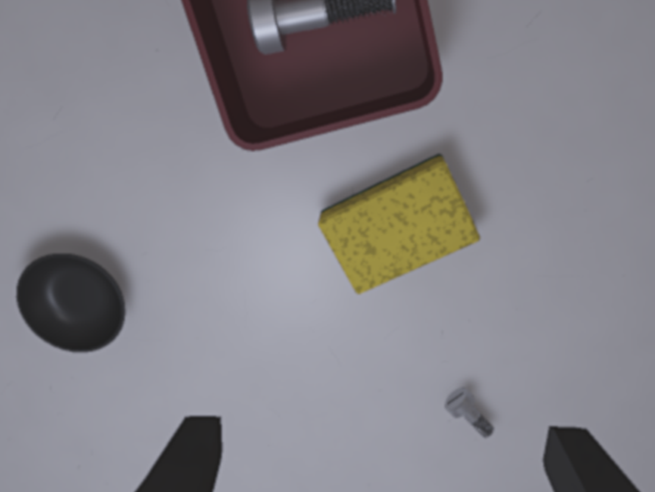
camera-to-bolt at x=309, y=11 distance - 36.3 centimeters
camera-to-bowl at x=71, y=302 distance - 47.7 centimeters
camera-to-sponge at x=398, y=224 distance - 41.2 centimeters
camera-to-bin at x=314, y=62 distance - 40.1 centimeters
camera-to-point at x=323, y=376 distance - 49.0 centimeters
camera-to-point at x=130, y=302 distance - 47.8 centimeters
